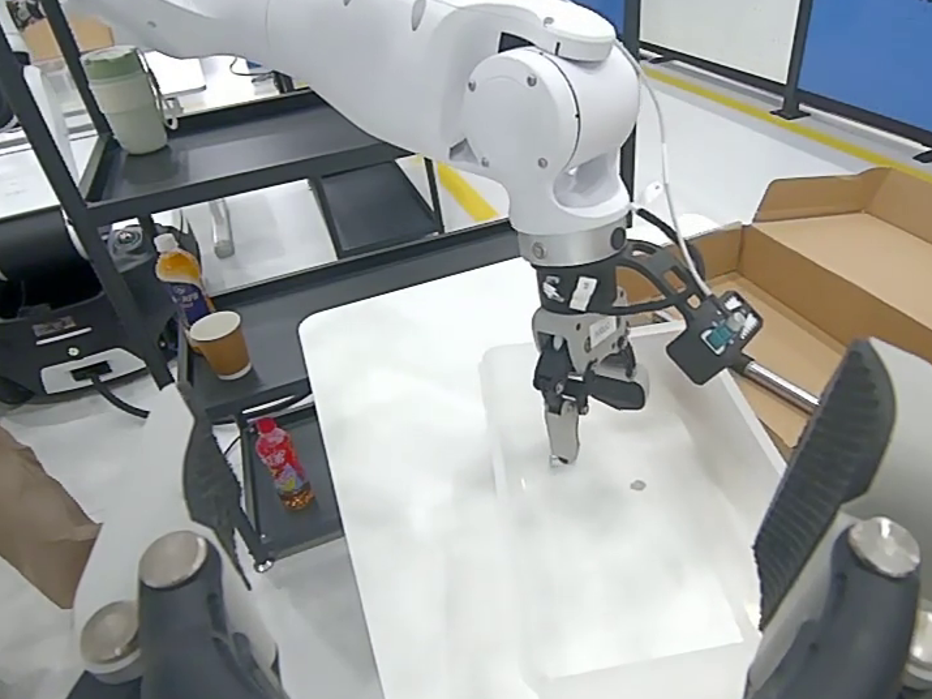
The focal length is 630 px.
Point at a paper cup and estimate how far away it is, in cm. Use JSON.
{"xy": [226, 346], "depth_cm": 108.3}
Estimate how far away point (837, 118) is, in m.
2.95
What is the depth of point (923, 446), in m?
0.08
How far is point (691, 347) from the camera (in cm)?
40.5
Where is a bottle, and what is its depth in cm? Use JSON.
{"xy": [280, 462], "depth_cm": 118.0}
